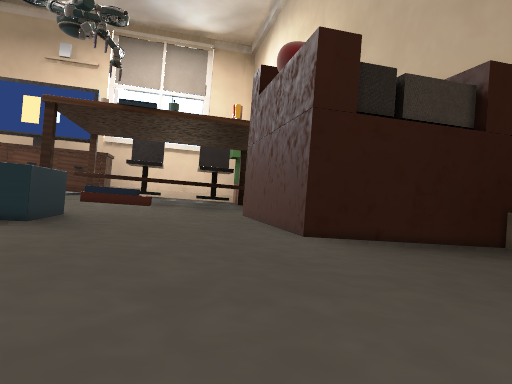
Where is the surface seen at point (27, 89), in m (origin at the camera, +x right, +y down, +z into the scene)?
(-2.912, -1.306, 4.519)

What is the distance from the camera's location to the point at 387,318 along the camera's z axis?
326mm

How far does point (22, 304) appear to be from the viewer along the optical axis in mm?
287

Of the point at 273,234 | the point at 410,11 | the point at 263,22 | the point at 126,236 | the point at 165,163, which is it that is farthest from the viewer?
the point at 165,163

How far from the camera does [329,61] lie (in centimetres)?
104.7

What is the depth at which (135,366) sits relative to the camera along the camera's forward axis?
201 mm

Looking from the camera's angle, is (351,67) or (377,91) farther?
(377,91)

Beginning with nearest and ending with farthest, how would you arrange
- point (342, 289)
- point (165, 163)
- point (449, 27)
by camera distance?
point (342, 289)
point (449, 27)
point (165, 163)

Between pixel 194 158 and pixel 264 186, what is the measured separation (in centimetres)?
447.7

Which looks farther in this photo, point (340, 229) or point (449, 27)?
point (449, 27)

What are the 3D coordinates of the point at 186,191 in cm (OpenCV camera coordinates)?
(-114.0, -0.8, 581.5)

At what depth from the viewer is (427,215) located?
1.12 m

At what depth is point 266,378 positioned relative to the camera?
0.20 meters

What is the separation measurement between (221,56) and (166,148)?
5.919ft

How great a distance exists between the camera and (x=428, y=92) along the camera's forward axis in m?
1.18

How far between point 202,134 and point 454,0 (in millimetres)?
2399

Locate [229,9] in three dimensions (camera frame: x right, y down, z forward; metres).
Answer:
(-0.370, -2.546, 4.946)

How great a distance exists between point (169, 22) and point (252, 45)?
4.584 feet

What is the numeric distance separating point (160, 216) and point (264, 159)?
1.660 ft

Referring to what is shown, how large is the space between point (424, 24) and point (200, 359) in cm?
203.2

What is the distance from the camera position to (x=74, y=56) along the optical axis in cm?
543.9

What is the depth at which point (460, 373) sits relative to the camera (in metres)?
0.23

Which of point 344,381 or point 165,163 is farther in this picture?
point 165,163
